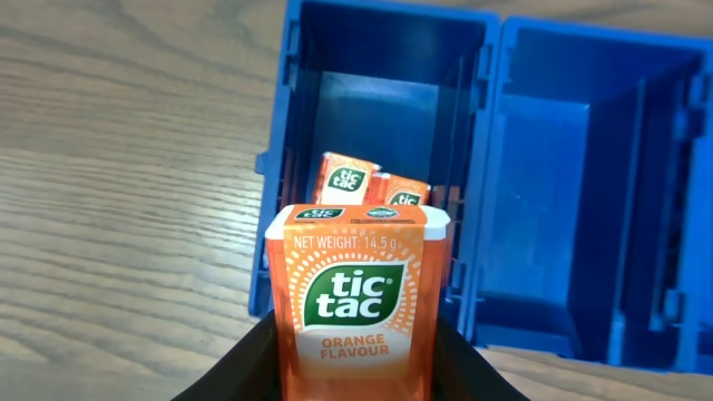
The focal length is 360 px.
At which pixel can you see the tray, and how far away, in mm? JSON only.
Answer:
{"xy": [490, 67], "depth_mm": 164}

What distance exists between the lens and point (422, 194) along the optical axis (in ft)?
0.695

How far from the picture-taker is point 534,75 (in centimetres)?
21.1

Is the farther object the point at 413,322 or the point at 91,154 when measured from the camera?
the point at 91,154

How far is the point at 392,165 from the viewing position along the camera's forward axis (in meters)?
0.244

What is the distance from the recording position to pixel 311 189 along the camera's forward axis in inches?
9.36

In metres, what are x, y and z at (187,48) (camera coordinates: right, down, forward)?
(-0.113, -0.108, 0.252)

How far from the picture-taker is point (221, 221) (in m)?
0.249

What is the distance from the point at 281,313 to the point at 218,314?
7.53 inches

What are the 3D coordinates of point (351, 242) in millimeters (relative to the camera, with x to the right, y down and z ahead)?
(1, 8, 74)

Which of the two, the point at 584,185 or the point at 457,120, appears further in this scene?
the point at 584,185

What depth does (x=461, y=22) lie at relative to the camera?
168mm

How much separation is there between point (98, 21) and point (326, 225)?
283mm

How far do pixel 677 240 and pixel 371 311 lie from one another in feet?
0.575

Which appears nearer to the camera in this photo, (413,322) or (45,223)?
(413,322)

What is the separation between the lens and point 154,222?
0.818 feet

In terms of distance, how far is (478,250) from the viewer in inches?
6.40

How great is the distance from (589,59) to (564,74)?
0.019 m
